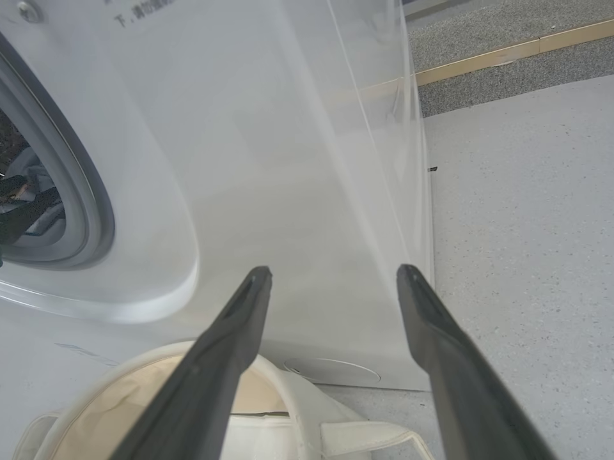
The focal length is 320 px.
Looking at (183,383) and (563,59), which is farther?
(563,59)

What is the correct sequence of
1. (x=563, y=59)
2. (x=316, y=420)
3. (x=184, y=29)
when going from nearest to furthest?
(x=184, y=29), (x=316, y=420), (x=563, y=59)

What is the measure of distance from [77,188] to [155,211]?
51mm

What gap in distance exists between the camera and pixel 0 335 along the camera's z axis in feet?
3.35

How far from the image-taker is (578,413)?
12.34 inches

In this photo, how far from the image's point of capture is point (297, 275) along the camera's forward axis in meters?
0.21

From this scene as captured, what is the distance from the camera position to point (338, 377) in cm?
38.5

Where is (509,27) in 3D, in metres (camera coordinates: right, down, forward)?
(0.476, -0.479, 0.725)

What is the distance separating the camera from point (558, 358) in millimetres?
358

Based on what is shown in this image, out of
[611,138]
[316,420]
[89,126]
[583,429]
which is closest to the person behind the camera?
[89,126]

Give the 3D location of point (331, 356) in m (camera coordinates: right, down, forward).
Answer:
(0.026, 0.136, 0.327)

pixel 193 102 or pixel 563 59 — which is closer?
pixel 193 102

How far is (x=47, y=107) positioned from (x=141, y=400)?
34.2 centimetres

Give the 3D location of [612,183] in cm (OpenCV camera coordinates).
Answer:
(51.4, -8.1, 48.3)

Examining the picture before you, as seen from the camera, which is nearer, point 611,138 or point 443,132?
point 611,138

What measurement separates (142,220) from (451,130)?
0.73m

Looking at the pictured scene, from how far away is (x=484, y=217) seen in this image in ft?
1.80

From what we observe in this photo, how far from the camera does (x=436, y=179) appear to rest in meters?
0.66

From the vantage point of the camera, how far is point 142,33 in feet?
0.38

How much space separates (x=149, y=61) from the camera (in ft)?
0.41

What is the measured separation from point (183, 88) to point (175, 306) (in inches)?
9.26

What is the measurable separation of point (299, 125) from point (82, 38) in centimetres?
10.0

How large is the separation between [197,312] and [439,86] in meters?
0.76
